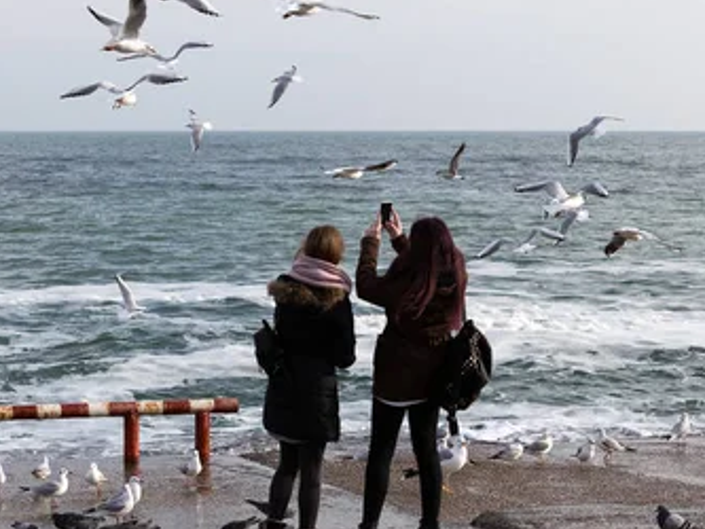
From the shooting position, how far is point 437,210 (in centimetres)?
5015

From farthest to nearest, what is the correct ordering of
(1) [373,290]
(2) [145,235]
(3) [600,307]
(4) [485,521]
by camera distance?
(2) [145,235], (3) [600,307], (4) [485,521], (1) [373,290]

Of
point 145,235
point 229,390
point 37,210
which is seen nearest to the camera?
point 229,390

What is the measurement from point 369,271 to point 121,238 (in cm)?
3367

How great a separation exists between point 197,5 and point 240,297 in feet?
57.6

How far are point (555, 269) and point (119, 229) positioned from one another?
572 inches

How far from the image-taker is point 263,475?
10.4m

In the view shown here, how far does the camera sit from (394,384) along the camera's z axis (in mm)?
6860

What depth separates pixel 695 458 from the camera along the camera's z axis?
12451 millimetres

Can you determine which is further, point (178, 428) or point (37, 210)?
point (37, 210)

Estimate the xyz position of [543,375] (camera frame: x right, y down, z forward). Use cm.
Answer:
(215, 125, 1918)

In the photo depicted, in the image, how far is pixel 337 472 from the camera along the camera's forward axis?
1092 centimetres

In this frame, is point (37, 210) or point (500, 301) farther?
point (37, 210)

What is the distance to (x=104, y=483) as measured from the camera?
33.3 ft

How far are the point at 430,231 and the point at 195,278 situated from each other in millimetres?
24334

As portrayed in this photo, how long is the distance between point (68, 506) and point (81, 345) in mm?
11965

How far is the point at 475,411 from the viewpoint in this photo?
16702mm

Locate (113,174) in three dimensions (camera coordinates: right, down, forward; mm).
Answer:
(-10802, -4061, 75921)

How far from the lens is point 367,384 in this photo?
1872cm

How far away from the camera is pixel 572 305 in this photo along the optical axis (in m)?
25.9

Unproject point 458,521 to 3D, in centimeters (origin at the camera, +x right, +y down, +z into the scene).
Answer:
(58, 141, 931)

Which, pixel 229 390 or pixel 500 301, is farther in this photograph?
pixel 500 301

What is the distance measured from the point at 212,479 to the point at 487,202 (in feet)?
149
